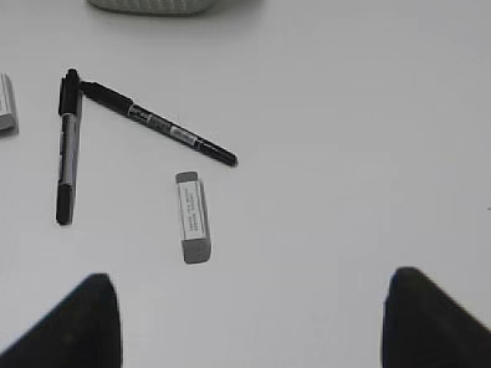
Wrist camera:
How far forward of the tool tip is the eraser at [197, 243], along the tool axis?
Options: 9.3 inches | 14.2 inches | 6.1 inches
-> 9.3 inches
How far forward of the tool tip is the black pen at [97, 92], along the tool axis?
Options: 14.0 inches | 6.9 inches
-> 14.0 inches
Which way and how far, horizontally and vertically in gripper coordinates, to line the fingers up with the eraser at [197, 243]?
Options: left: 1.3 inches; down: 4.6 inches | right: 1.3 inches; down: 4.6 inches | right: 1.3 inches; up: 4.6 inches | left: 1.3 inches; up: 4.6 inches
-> left: 1.3 inches; down: 4.6 inches
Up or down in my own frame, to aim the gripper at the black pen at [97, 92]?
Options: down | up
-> down
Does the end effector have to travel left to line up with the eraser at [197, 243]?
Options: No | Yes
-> Yes
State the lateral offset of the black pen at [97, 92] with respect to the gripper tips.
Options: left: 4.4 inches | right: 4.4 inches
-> left: 4.4 inches
